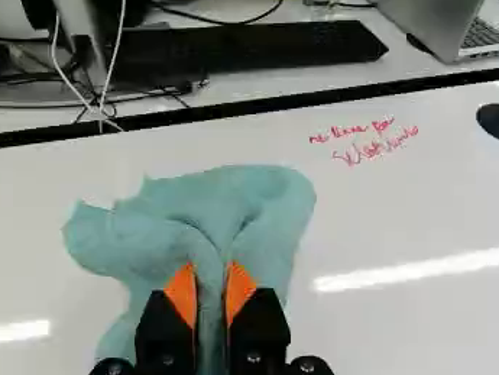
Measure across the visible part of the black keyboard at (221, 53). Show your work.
Real size: about 42.6 cm
Edges: (118, 58), (385, 47)
Size in pixels = sqrt((385 - 118)^2 + (58 - 47)^2) = 267 px
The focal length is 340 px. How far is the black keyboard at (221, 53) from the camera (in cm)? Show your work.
Depth = focal length * real size / size in pixels = 340 * 42.6 / 267 = 54.2 cm
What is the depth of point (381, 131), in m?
0.472
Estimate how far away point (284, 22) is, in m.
0.634
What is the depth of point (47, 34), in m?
0.589
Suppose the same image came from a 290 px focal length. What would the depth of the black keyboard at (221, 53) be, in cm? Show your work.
Depth = focal length * real size / size in pixels = 290 * 42.6 / 267 = 46.3 cm
